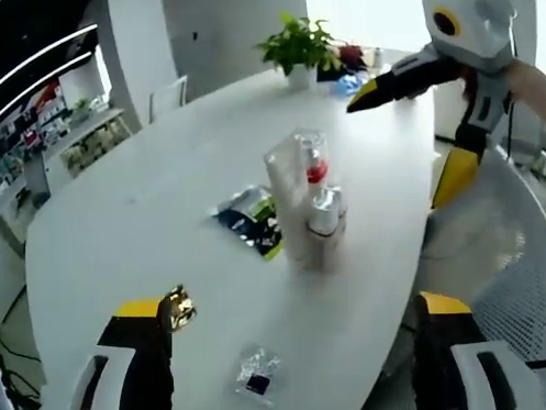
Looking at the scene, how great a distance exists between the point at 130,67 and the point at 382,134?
8.443ft

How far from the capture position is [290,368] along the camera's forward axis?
0.213m

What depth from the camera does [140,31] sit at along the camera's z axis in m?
1.680

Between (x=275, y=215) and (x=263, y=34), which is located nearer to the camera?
(x=275, y=215)

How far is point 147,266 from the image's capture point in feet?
1.157

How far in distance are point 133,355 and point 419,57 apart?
30.2cm

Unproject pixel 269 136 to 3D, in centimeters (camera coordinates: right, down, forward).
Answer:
(-1.0, -18.9, 62.7)

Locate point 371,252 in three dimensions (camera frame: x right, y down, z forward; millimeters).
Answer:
(141, 68, 307)

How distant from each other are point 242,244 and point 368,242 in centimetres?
19.3

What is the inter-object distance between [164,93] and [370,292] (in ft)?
4.169

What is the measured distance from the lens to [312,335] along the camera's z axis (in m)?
0.239

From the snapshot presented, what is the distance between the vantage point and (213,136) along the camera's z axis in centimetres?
69.6

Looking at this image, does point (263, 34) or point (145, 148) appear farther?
point (263, 34)

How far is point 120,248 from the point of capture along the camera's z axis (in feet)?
1.292

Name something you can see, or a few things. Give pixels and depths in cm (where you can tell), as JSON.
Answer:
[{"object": "gold foil packet", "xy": [175, 308]}, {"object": "dark sachet pack", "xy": [251, 219], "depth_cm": 39.6}, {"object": "small clear sachet", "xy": [258, 374]}]

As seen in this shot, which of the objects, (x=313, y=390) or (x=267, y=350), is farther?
(x=267, y=350)

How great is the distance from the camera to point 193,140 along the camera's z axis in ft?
2.329

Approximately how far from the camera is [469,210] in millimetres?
246
